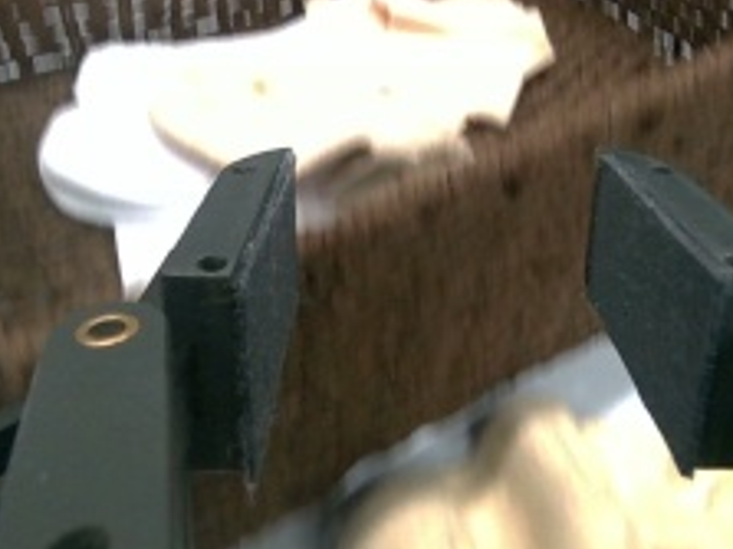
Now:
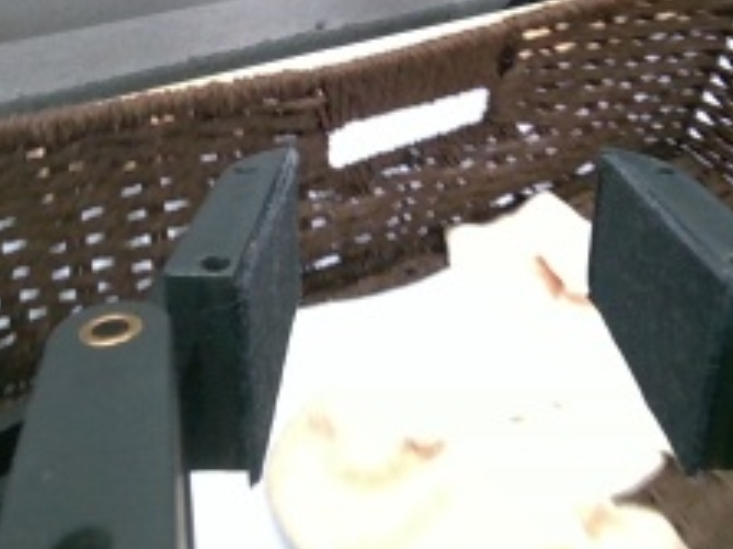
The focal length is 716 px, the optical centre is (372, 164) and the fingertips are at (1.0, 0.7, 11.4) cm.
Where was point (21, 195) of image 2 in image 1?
out of view
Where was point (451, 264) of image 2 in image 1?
[307, 18]
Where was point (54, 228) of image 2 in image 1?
out of view
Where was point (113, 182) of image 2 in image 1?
out of view
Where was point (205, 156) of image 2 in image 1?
out of view
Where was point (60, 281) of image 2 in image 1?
out of view
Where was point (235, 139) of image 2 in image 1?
out of view
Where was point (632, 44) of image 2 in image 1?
out of view
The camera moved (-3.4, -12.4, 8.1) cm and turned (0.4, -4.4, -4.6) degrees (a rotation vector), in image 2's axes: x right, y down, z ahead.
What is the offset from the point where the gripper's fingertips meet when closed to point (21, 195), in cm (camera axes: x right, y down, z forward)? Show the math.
In image 1: out of view, so can't triangulate
Depth ≈ 22.5 cm
Right of the camera = (x - centre x) * depth / focal length = (21 - 372) * 22.5 / 716 = -11.0 cm
Down from the camera = (y - centre y) * depth / focal length = (195 - 164) * 22.5 / 716 = 1.0 cm
Offset = (right, down, depth) - fingertips = (-11.0, 1.0, 22.5) - (1.0, 0.7, 11.4) = (-12.0, 0.3, 11.1) cm
Between the fingers? no
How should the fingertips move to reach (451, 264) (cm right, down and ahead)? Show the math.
In image 1: (307, 18)
Lens distortion: small
Without the rotation = (307, 18) rotated by (-0.4, 4.4, 4.6) degrees = (374, 21)
Disparity in y = 21 - 264 = -243 px
Pixels from centre = 21 - 164 = -143 px
Depth = (focal length * move down - pixels from centre * move ahead) / disparity = (716 * (-12.4) - (-143) * 8.1) / (-243) = (-8878.4 - (-1158.3)) / (-243) = -7720.1 / (-243) = 31.8 cm
Right of the camera = (x - centre x) * depth / focal length = (451 - 372) * 31.8 / 716 = 3.5 cm
Down from the camera = (y - centre y) * depth / focal length = (264 - 164) * 31.8 / 716 = 4.4 cm
Offset = (right, down, depth) - fingertips = (3.5, 4.4, 31.8) - (1.0, 0.7, 11.4) = (2.5, 3.7, 20.4) cm
Between the fingers? no
